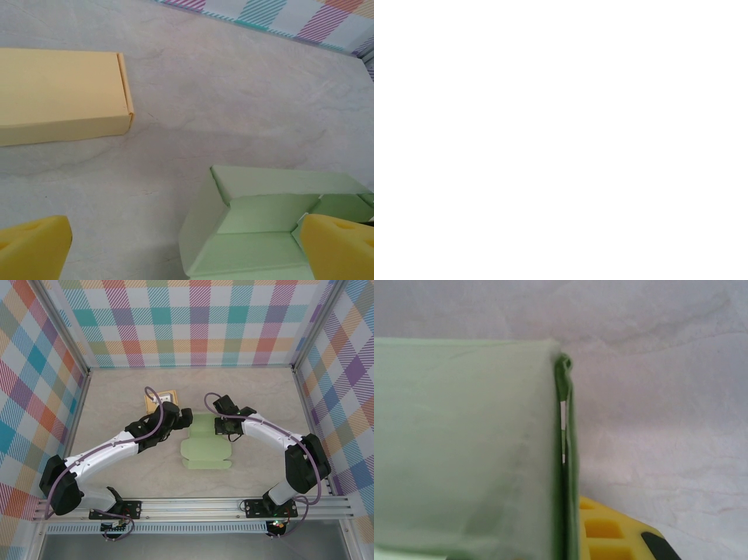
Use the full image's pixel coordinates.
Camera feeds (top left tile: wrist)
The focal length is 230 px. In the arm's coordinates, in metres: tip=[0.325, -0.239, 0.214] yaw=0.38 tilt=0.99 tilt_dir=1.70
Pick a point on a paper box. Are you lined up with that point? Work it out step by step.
Paper box: at (275, 227)
Going straight down, the gripper lands at: (123, 250)
Error right in the picture ≈ 0.152 m
Error up in the picture ≈ 0.019 m
Picture right, in the arm's axes = (cos(yaw), sin(yaw)) = (cos(0.38), sin(0.38)) = (0.929, 0.371)
Picture up, in the arm's axes = (-sin(yaw), cos(yaw)) = (-0.371, 0.929)
Move = error right × picture right + error up × picture up = 0.152 × (0.929, 0.371) + 0.019 × (-0.371, 0.929) = (0.134, 0.074) m
Target = tip + move = (0.325, -0.239) + (0.134, 0.074) = (0.459, -0.165) m
Length of the move = √(0.134² + 0.074²) = 0.153 m
Lined up (within 0.02 m)? 0.153 ≥ 0.02, so no
